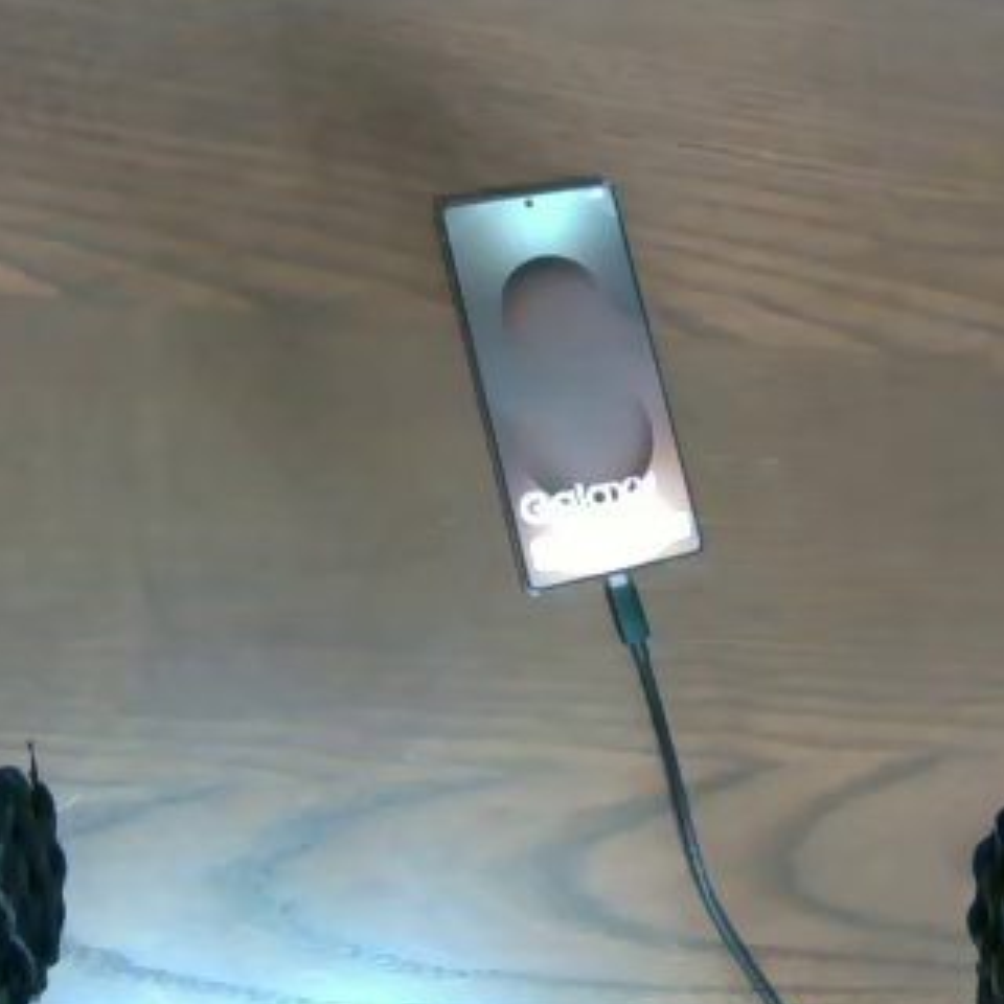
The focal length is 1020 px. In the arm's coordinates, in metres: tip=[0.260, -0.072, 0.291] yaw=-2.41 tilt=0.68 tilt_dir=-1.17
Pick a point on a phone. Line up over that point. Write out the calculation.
Phone: pixel (544, 280)
Where the gripper would land: (327, 737)
Gap right in the picture ≈ 0.080 m
Gap up in the picture ≈ 0.185 m
Picture right, in the arm's axes = (cos(yaw), sin(yaw)) = (cos(-2.41), sin(-2.41)) = (-0.744, -0.668)
Picture up, in the arm's axes = (-sin(yaw), cos(yaw)) = (0.668, -0.744)
Move = gap right × picture right + gap up × picture up = 0.080 × (-0.744, -0.668) + 0.185 × (0.668, -0.744) = (0.064, -0.191) m
Goal = tip + move = (0.260, -0.072) + (0.064, -0.191) = (0.324, -0.263) m
Length of the move = √(0.064² + (-0.191)²) = 0.201 m
Lined up before the move (within 0.02 m)? 0.201 ≥ 0.02, so no
